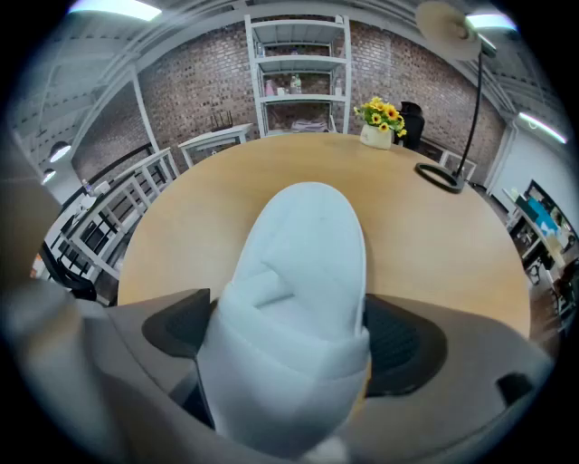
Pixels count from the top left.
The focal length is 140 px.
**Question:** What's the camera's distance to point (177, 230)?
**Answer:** 18.6 centimetres

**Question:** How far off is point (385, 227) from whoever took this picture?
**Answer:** 16.7 centimetres

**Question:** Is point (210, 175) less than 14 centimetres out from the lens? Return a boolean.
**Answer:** false

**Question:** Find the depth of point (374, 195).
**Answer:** 21.9 centimetres

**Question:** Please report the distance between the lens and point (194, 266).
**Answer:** 14.1 centimetres

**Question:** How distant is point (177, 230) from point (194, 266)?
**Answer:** 9.1 centimetres

